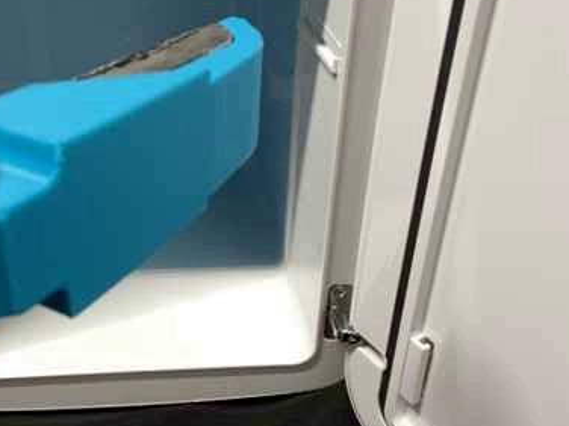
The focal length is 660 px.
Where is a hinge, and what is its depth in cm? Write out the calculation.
Location: (339, 328)
Opposite edges: (343, 284), (343, 342)
Span in pixels = 342 - 284 = 58 px
Actual span ≈ 2.8 cm
Depth = focal length × actual span / span in pixels = 660 × 2.8 / 58 = 31.9 cm
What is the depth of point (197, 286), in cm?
40.1
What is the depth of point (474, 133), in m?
0.235
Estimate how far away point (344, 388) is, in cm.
35.6
